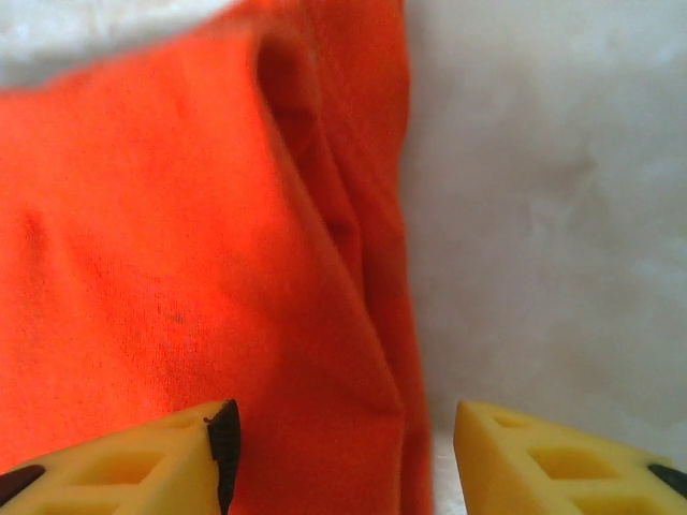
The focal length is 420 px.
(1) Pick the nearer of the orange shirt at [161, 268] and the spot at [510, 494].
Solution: That would be the spot at [510, 494].
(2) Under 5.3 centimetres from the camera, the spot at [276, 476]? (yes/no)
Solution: No.
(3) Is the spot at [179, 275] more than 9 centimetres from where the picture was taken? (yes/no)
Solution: Yes.
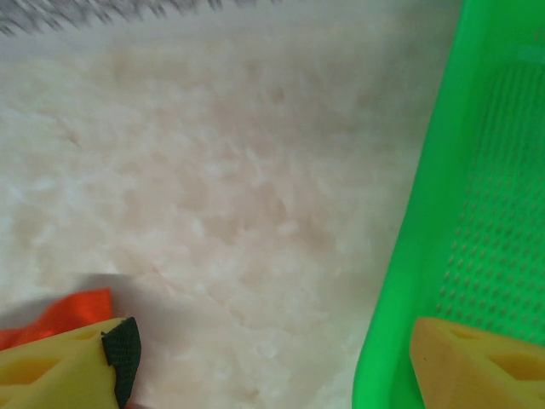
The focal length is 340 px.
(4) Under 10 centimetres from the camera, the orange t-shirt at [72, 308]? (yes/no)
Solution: No.
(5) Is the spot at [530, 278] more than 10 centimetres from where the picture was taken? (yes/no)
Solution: Yes.
